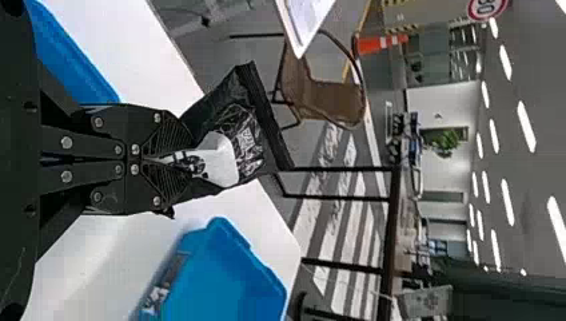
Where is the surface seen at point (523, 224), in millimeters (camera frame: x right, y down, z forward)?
(4507, 1211, 5357)

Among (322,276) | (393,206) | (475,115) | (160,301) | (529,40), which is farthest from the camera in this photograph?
(475,115)

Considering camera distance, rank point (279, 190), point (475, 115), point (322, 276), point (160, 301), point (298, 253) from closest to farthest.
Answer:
point (160, 301), point (298, 253), point (279, 190), point (322, 276), point (475, 115)

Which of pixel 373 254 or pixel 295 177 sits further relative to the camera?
pixel 373 254

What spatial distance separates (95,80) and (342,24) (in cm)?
454.1

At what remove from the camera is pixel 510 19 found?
20.615 feet

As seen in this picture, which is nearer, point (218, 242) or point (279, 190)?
point (218, 242)

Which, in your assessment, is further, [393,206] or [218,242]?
[393,206]

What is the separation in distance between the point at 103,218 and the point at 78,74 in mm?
183

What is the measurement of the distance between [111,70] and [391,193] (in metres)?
1.570

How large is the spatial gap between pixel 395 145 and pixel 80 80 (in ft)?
28.914

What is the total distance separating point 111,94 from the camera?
308mm

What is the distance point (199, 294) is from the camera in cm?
51.9

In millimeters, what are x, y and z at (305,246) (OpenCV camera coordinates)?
(212, 852, 2819)

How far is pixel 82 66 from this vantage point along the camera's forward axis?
0.939 feet

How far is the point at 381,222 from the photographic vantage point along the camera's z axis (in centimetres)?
659.4

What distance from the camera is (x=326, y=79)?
11.866 ft

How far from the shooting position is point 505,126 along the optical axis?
6.604 meters

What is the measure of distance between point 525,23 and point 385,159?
3863 mm

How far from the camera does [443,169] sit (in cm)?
871.2

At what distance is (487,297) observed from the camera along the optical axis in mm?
1543

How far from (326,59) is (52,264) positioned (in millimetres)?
3685

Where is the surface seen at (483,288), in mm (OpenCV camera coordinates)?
(1085, 697, 1548)
